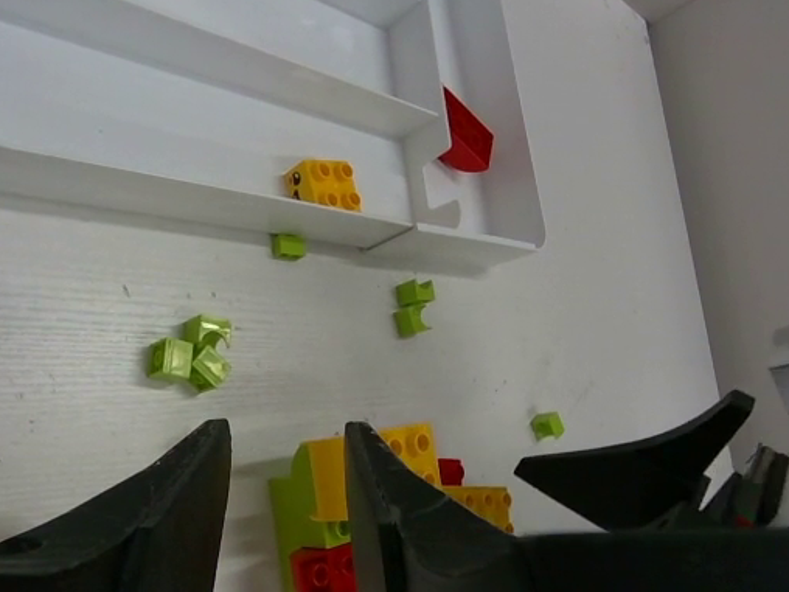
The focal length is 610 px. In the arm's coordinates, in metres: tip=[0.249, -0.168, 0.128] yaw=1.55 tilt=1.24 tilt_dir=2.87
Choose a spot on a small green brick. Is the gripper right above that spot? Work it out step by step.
Small green brick: pixel (171, 355)
Spot straight below the gripper: (117, 474)
Offset right in the image ≈ 0.013 m
Offset up in the image ≈ 0.049 m
Image right, in the arm's axes = (cos(yaw), sin(yaw)) = (cos(1.55), sin(1.55)) = (0.021, 1.000)
Image up, in the arm's axes = (-sin(yaw), cos(yaw)) = (-1.000, 0.021)
Move = offset right * image right + offset up * image up = 0.013 * (0.021, 1.000) + 0.049 * (-1.000, 0.021) = (-0.049, 0.014) m
Goal = tip + move = (0.249, -0.168) + (-0.049, 0.014) = (0.200, -0.154) m
Distance to move = sqrt((-0.049)^2 + 0.014^2) = 0.051 m
Lined up (within 0.02 m)? 0.051 >= 0.02, so no
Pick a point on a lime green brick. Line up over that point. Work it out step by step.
Lime green brick: pixel (292, 497)
Spot straight below the gripper: (117, 474)
Offset right in the image ≈ 0.078 m
Offset up in the image ≈ -0.007 m
Image right, in the arm's axes = (cos(yaw), sin(yaw)) = (cos(1.55), sin(1.55)) = (0.021, 1.000)
Image up, in the arm's axes = (-sin(yaw), cos(yaw)) = (-1.000, 0.021)
Move = offset right * image right + offset up * image up = 0.078 * (0.021, 1.000) + (-0.007) * (-1.000, 0.021) = (0.009, 0.078) m
Goal = tip + move = (0.249, -0.168) + (0.009, 0.078) = (0.258, -0.090) m
Distance to move = sqrt(0.009^2 + 0.078^2) = 0.079 m
Lined up before moving (within 0.02 m)? 0.079 >= 0.02, so no
